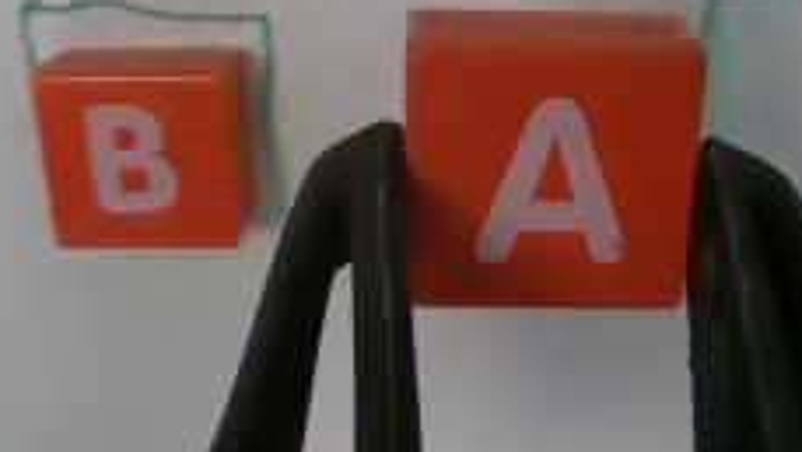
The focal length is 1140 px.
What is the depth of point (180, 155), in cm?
17.5
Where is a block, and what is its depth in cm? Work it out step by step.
Pixel: (551, 92)
Edge pixels: (408, 159), (695, 159)
Size in pixels = 695 - 408 = 287 px
Real size ≈ 3.0 cm
Depth = focal length * real size / size in pixels = 1140 * 3.0 / 287 = 11.9 cm
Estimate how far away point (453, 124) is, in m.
0.12
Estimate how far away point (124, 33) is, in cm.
18.3
